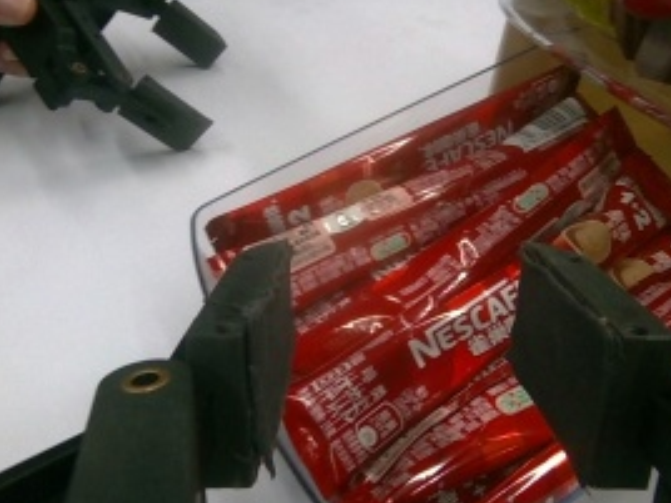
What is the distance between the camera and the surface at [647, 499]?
around 16.8 centimetres
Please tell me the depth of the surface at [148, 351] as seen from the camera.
around 20.3 centimetres
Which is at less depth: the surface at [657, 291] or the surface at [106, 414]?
the surface at [106, 414]
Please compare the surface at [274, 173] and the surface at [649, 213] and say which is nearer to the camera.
the surface at [649, 213]
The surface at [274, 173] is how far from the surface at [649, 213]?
around 17.2 centimetres
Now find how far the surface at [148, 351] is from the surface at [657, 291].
around 16.8 centimetres
